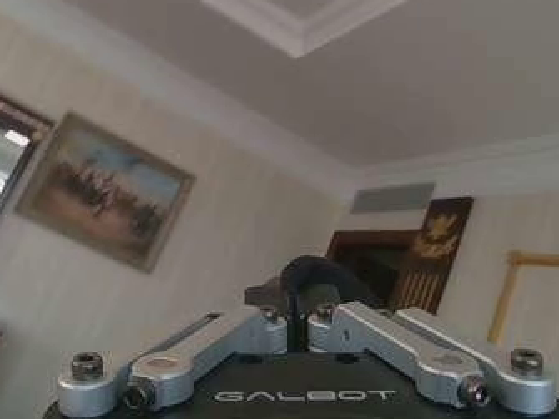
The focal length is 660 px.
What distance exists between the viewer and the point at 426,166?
3449 millimetres

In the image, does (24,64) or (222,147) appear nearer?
(24,64)

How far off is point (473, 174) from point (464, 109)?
44.1 cm

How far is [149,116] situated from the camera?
360.0cm

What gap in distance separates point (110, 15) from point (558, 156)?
222.2cm

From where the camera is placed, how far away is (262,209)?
152.98 inches

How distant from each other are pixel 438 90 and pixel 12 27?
217.1cm

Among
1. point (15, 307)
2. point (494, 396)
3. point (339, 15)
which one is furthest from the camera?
point (15, 307)

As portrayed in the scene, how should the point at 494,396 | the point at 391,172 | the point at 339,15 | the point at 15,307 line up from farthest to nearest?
1. the point at 391,172
2. the point at 15,307
3. the point at 339,15
4. the point at 494,396

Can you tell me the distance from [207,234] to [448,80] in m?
1.680

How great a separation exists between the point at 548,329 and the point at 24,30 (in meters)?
2.803

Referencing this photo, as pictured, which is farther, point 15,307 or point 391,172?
point 391,172

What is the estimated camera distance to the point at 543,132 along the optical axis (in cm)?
272.9

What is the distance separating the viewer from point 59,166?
3.373 m

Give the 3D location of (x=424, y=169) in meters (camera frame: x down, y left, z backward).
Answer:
(-0.214, -0.753, -3.464)

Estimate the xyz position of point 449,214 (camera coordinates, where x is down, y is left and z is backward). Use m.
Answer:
(0.017, -0.786, -3.108)

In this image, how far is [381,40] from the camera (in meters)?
2.522

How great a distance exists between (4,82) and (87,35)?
1.641 ft

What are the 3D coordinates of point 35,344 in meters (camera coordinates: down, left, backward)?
(0.675, 1.225, -3.323)

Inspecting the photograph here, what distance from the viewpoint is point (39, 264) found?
333.8cm

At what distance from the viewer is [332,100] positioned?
324.2cm

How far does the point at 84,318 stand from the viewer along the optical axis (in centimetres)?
342.9

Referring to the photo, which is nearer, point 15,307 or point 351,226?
point 15,307
